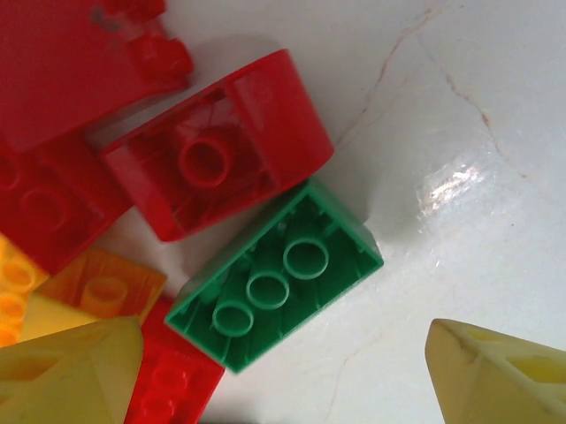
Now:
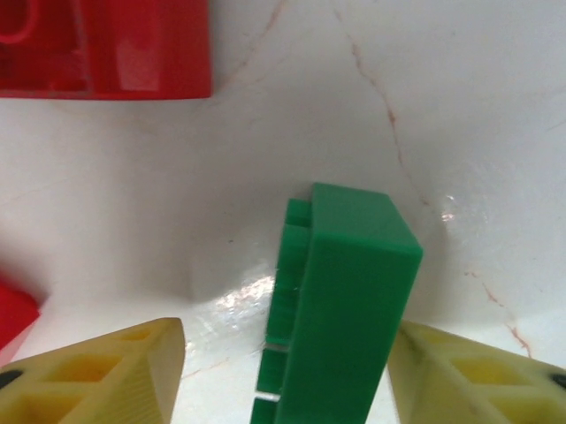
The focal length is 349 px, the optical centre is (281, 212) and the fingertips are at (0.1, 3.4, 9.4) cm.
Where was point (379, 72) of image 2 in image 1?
[470, 90]
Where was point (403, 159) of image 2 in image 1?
[499, 147]
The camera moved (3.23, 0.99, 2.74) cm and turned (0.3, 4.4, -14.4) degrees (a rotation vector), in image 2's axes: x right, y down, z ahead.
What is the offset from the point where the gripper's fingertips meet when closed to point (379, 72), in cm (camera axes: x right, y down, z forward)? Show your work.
Same point in image 1: (470, 90)
Lens distortion: small
With the camera's turn undone = (470, 90) rotated by (-0.3, -4.4, 14.4) degrees = (459, 142)
Parallax in x = 459 - 379 = 80 px
Pixels from centre = 459 - 281 = 178 px
Depth = (focal length * move right - pixels from centre * move ahead) / parallax = (349 * 3.23 - 178 * 2.74) / 80 = (1127.27 - 487.72) / 80 = 639.55 / 80 = 8.0 cm
Right of the camera = (x - centre x) * depth / focal length = (379 - 281) * 8.0 / 349 = 2.2 cm
Down from the camera = (y - centre y) * depth / focal length = (72 - 212) * 8.0 / 349 = -3.2 cm
From the fingertips = (right, down, depth) - fingertips = (2.2, -3.2, 8.0) - (0.1, 3.4, 9.4) = (2.1, -6.6, -1.4) cm
Is that point where the fingertips would close? no
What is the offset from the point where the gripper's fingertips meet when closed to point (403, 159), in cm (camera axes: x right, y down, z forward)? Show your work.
Same point in image 1: (499, 147)
Lens distortion: small
With the camera's turn undone = (499, 147) rotated by (-0.3, -4.4, 14.4) degrees = (472, 202)
Parallax in x = 472 - 403 = 69 px
Pixels from centre = 472 - 281 = 191 px
Depth = (focal length * move right - pixels from centre * move ahead) / parallax = (349 * 3.23 - 191 * 2.74) / 69 = (1127.27 - 523.34) / 69 = 603.93 / 69 = 8.8 cm
Right of the camera = (x - centre x) * depth / focal length = (403 - 281) * 8.8 / 349 = 3.1 cm
Down from the camera = (y - centre y) * depth / focal length = (159 - 212) * 8.8 / 349 = -1.3 cm
From the fingertips = (right, down, depth) - fingertips = (3.1, -1.3, 8.8) - (0.1, 3.4, 9.4) = (3.0, -4.7, -0.6) cm
Is that point where the fingertips would close? no
